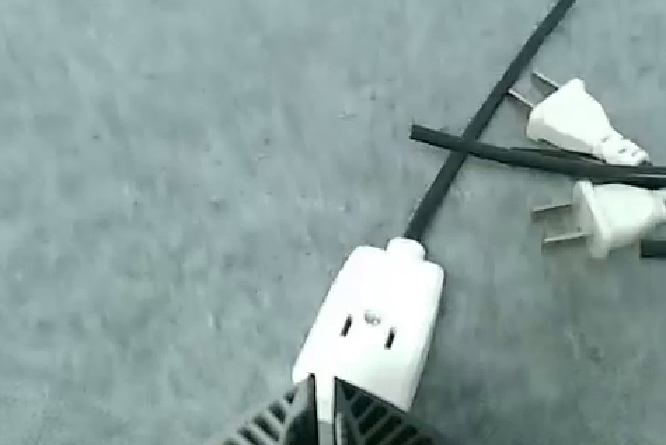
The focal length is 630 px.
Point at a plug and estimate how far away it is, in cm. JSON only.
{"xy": [373, 329], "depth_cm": 16.5}
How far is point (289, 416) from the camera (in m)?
0.110
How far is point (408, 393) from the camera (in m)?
0.157
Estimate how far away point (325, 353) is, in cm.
16.0
